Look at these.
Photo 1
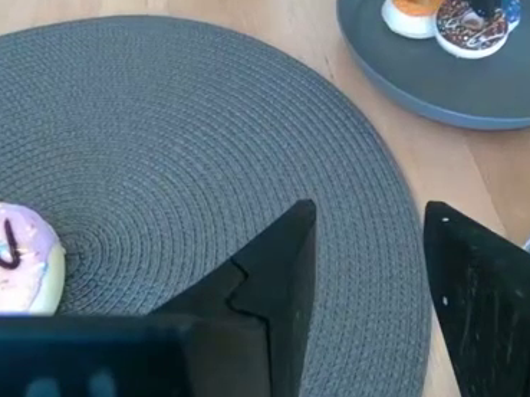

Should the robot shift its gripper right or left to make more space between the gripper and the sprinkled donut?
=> Left
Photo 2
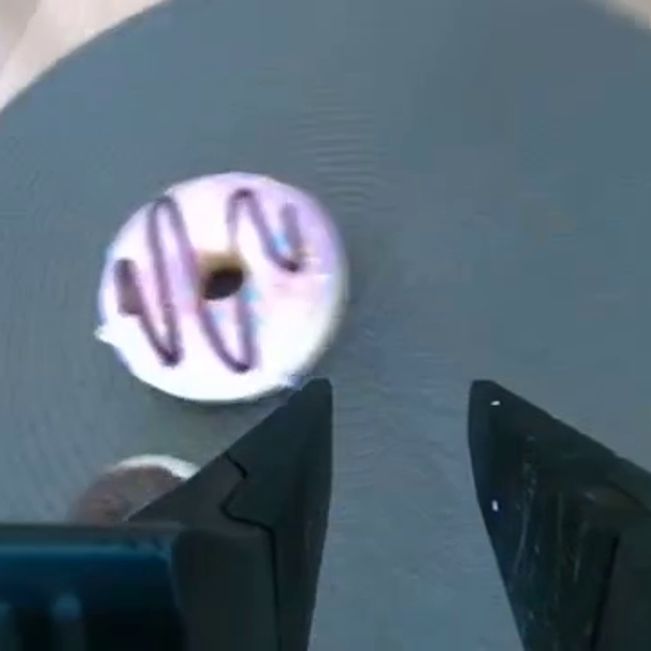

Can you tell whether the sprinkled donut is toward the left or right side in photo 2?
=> Left
